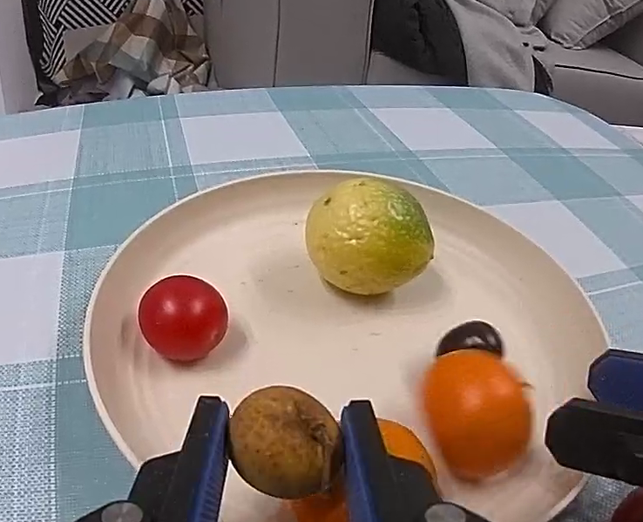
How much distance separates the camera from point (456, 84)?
99.9 centimeters.
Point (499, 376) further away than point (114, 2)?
No.
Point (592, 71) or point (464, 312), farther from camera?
Point (592, 71).
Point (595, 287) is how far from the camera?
26.1 centimeters.
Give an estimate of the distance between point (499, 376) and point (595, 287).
14.6 centimeters.
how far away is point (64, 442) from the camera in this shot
16.1 centimeters.
